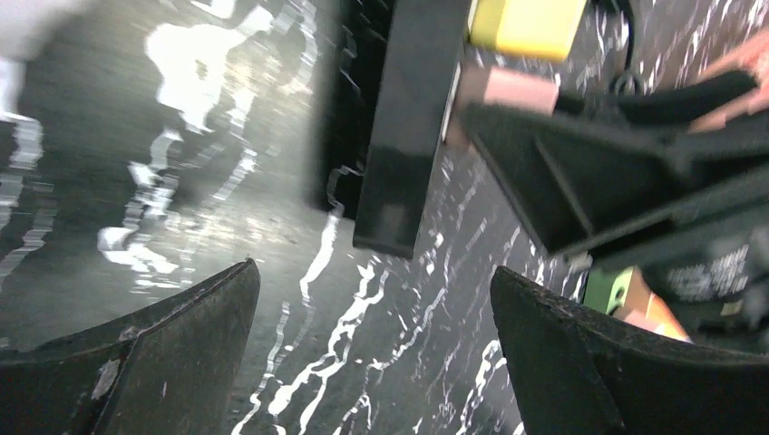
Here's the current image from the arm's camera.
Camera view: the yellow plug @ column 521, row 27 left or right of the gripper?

Right, as far as I can tell.

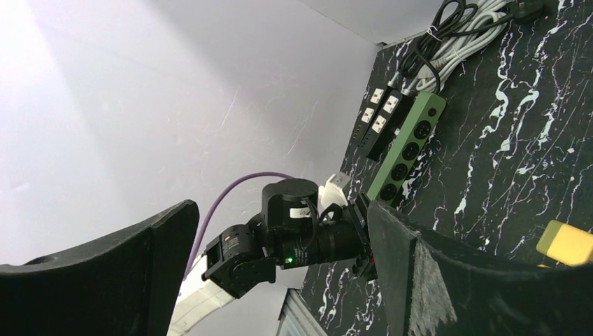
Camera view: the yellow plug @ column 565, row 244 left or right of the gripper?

Right, as far as I can tell.

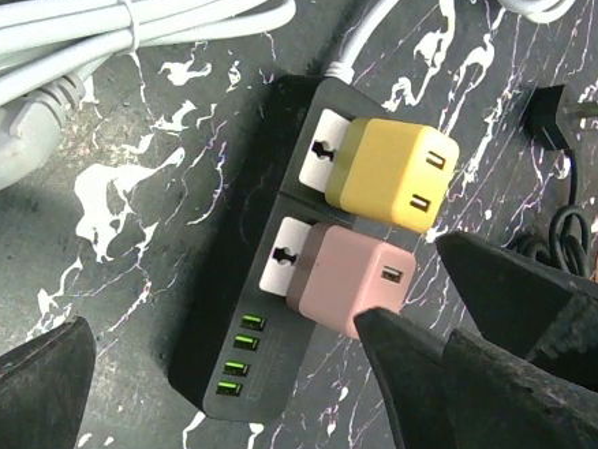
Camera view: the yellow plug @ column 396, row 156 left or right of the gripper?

Right, as far as I can tell.

